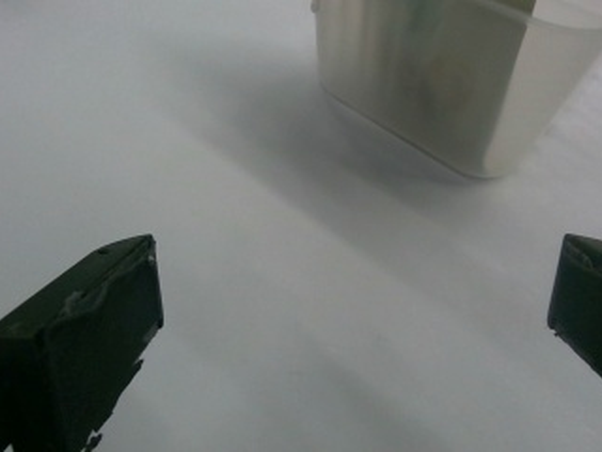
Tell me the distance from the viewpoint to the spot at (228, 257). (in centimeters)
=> 19.1cm.
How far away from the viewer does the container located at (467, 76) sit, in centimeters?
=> 17.3cm.
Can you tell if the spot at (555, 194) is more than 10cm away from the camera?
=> Yes.
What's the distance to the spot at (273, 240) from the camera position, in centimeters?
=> 19.6cm.
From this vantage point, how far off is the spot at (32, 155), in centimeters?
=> 22.6cm.
